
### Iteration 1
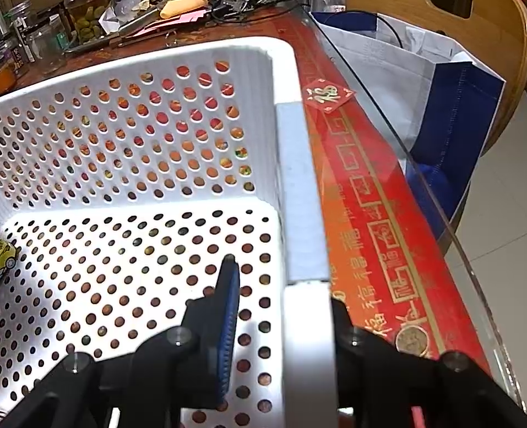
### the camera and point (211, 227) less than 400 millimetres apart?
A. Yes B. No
A

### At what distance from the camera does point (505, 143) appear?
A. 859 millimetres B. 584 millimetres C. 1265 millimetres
C


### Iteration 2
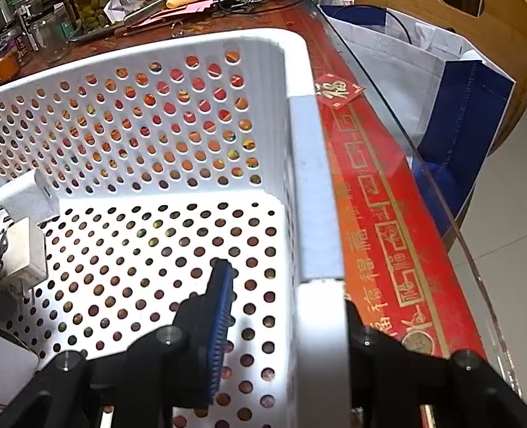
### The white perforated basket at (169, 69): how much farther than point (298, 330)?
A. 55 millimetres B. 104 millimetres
B

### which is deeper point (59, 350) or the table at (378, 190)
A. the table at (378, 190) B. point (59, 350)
A

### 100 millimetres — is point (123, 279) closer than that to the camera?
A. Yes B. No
B

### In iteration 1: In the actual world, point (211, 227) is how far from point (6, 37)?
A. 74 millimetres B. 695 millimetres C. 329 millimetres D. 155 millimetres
B

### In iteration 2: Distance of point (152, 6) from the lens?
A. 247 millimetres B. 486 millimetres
B

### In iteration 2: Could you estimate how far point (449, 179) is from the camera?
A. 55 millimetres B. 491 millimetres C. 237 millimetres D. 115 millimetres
B

